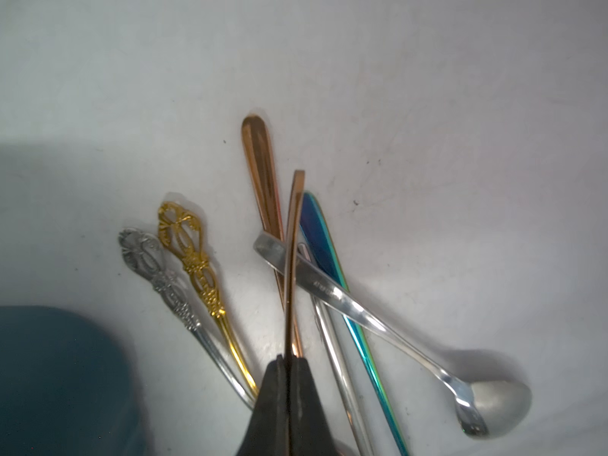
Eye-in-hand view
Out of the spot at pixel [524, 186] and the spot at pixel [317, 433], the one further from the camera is the spot at pixel [524, 186].
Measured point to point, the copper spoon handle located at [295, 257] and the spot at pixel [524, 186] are ten centimetres apart.
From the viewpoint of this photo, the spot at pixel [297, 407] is seven centimetres away.
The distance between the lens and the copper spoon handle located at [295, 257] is eleven centimetres.
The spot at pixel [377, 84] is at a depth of eleven centimetres.
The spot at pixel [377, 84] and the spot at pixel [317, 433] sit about eleven centimetres from each other.
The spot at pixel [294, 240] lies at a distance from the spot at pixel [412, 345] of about eight centimetres.
